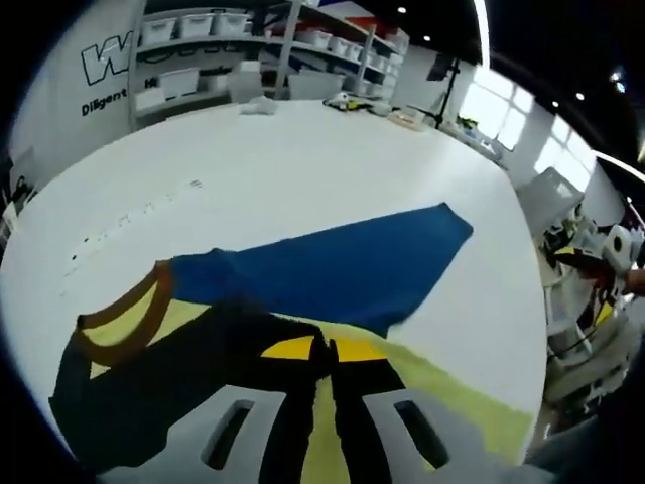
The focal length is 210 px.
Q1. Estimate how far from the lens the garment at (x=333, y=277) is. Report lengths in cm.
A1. The depth is 20.3 centimeters.

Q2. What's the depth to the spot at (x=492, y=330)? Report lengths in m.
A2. The camera is 0.186 meters from the spot at (x=492, y=330).

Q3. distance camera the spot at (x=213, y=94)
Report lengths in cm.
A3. 137.4 centimeters.

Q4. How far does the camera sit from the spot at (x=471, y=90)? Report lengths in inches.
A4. It's roughly 125.4 inches from the lens.

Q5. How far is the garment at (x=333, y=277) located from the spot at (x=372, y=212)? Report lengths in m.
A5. Somewhere around 0.137 meters.

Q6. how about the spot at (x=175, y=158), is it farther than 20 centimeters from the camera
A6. Yes.

